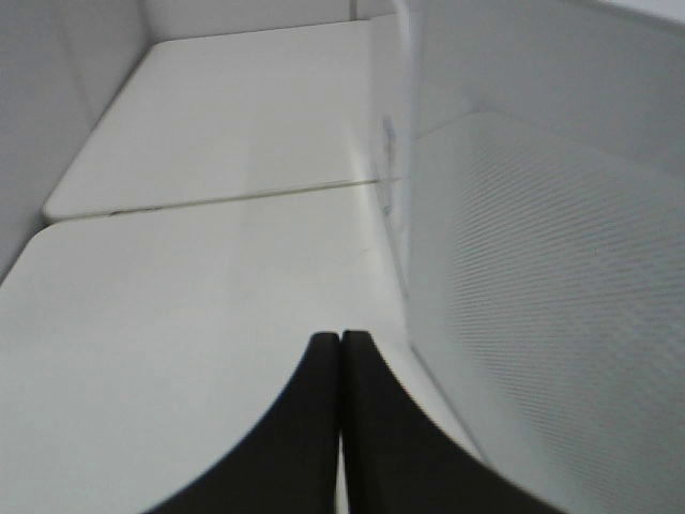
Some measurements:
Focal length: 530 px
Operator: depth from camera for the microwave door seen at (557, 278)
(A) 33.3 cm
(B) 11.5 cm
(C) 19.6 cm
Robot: (C) 19.6 cm
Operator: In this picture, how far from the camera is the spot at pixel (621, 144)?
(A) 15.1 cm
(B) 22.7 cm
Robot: (A) 15.1 cm
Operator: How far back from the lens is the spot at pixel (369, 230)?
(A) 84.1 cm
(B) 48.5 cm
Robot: (B) 48.5 cm
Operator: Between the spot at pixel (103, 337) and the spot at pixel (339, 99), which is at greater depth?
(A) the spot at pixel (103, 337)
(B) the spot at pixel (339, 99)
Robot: (B) the spot at pixel (339, 99)
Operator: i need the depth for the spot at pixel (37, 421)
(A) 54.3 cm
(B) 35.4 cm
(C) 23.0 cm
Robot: (B) 35.4 cm
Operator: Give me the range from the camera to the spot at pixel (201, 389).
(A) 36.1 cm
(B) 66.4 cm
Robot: (A) 36.1 cm
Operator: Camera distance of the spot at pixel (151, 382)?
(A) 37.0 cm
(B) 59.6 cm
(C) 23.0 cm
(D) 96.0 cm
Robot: (A) 37.0 cm
